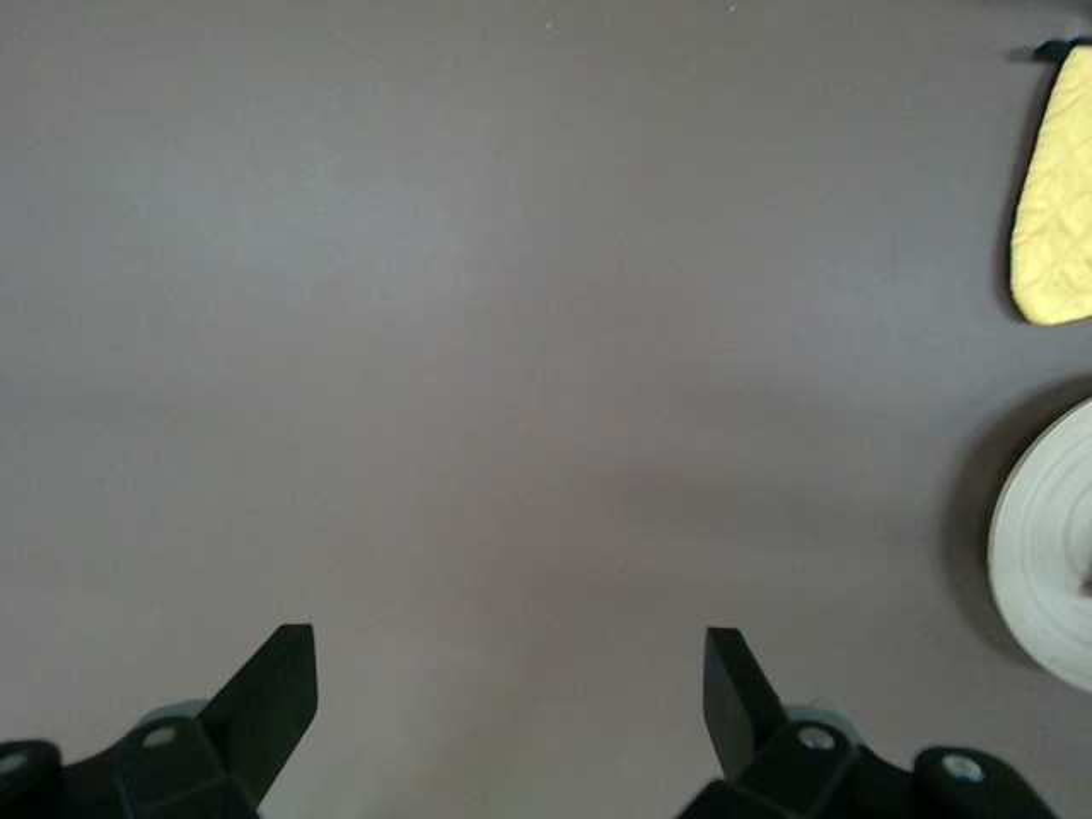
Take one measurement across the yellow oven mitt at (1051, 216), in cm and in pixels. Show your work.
True size ≈ 23.0 cm
Endpoints: (1051, 43), (1051, 323)
Apparent size = 323 − 43 = 280 px
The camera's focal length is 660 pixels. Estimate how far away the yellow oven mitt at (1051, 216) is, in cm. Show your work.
Depth = focal length × true size / apparent size = 660 × 23.0 / 280 = 54.2 cm
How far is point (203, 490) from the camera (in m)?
0.63
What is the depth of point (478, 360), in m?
0.60
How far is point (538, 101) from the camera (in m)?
0.57
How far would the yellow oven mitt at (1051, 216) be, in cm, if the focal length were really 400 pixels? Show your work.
Depth = focal length × true size / apparent size = 400 × 23.0 / 280 = 32.9 cm
